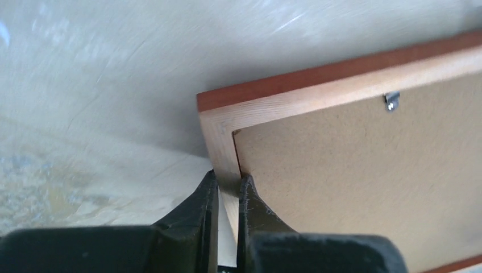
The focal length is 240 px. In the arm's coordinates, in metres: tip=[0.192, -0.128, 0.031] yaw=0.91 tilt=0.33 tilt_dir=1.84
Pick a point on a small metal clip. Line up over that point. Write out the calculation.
Small metal clip: pixel (390, 99)
Going straight down, the gripper lands at: (227, 160)
Offset right in the picture ≈ 0.096 m
Offset up in the picture ≈ 0.043 m
Picture right, in the arm's axes = (cos(yaw), sin(yaw)) = (cos(0.91), sin(0.91)) = (0.614, 0.790)
Picture up, in the arm's axes = (-sin(yaw), cos(yaw)) = (-0.790, 0.614)
Move = offset right · picture right + offset up · picture up = 0.096 · (0.614, 0.790) + 0.043 · (-0.790, 0.614) = (0.025, 0.102) m
New position = tip + move = (0.192, -0.128) + (0.025, 0.102) = (0.217, -0.026) m
Length of the move = √(0.025² + 0.102²) = 0.105 m
Lined up before moving (within 0.02 m)? 0.105 ≥ 0.02, so no
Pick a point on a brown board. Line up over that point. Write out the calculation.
Brown board: pixel (364, 170)
Going straight down, the gripper lands at: (227, 160)
Offset right in the picture ≈ 0.097 m
Offset up in the picture ≈ -0.014 m
Picture right, in the arm's axes = (cos(yaw), sin(yaw)) = (cos(0.91), sin(0.91)) = (0.614, 0.790)
Picture up, in the arm's axes = (-sin(yaw), cos(yaw)) = (-0.790, 0.614)
Move = offset right · picture right + offset up · picture up = 0.097 · (0.614, 0.790) + (-0.014) · (-0.790, 0.614) = (0.071, 0.068) m
New position = tip + move = (0.192, -0.128) + (0.071, 0.068) = (0.263, -0.060) m
Length of the move = √(0.071² + 0.068²) = 0.098 m
Lined up before moving (within 0.02 m)? 0.098 ≥ 0.02, so no
